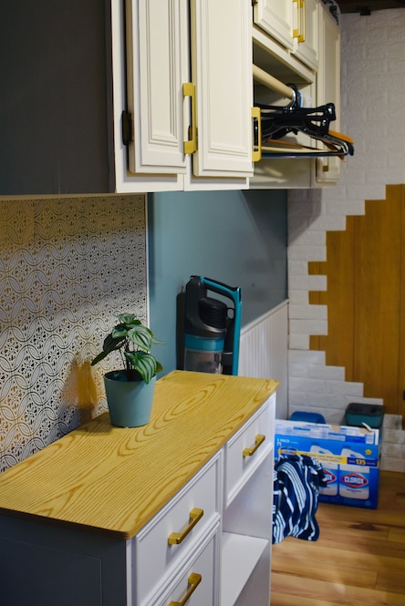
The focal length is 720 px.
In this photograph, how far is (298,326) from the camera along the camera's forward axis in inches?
162

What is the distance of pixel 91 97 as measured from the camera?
4.25 feet

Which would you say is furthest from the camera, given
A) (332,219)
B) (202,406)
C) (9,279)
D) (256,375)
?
(332,219)

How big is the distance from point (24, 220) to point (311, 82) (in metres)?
1.62

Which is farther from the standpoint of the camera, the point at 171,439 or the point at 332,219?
the point at 332,219

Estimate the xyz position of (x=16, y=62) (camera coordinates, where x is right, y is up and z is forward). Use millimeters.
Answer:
(-351, 455, 1341)

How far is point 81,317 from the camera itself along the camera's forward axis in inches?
71.6

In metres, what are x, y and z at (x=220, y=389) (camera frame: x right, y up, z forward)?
(0.05, -0.25, 2.08)

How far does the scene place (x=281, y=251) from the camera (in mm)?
3961

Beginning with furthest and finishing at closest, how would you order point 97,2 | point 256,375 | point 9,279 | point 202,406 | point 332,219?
point 332,219
point 256,375
point 202,406
point 9,279
point 97,2

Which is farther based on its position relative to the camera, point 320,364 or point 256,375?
point 320,364

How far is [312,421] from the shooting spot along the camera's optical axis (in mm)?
3982

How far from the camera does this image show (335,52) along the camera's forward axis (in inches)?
124

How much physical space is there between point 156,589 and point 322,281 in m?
2.85

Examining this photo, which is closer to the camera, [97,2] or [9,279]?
[97,2]

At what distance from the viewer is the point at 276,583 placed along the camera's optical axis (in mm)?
2851

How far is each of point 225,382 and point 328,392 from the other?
2080mm

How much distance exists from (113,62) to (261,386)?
3.70 ft

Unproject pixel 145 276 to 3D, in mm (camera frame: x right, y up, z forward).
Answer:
(-170, 79, 2160)

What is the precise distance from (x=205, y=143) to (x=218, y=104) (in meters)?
0.13

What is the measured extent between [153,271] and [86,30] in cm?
104

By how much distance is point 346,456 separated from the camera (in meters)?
3.52

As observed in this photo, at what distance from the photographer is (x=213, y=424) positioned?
1.77 meters
